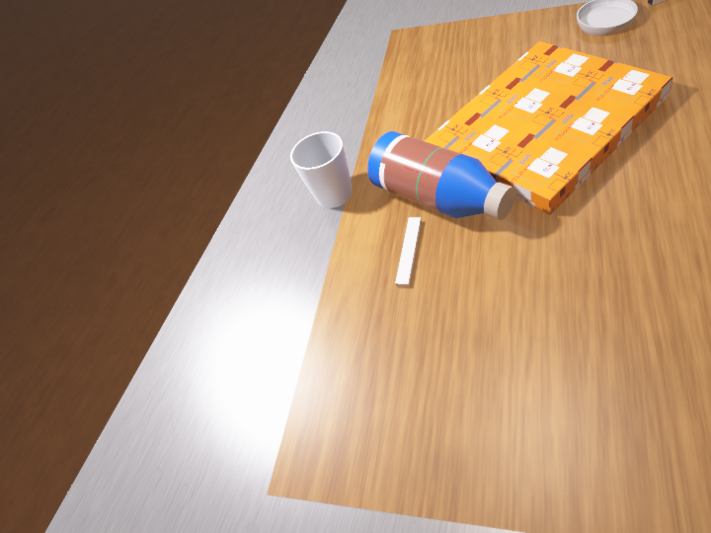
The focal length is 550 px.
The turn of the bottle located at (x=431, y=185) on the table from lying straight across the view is 40 degrees.
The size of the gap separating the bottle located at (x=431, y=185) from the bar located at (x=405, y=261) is 0.011 m.
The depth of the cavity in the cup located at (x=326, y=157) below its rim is 0.059 m.
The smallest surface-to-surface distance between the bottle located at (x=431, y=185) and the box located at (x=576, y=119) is 0.007 m.
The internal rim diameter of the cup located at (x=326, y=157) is 0.049 m.
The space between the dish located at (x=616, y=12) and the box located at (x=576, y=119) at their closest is 0.054 m.
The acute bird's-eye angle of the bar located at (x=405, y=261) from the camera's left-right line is 78 degrees.
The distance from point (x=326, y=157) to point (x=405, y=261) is 0.150 m.
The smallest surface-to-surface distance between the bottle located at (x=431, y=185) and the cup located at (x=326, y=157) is 0.023 m.
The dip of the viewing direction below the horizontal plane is 50 degrees.
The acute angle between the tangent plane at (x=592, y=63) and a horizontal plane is 0 degrees.
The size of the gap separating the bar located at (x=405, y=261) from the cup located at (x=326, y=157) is 0.074 m.
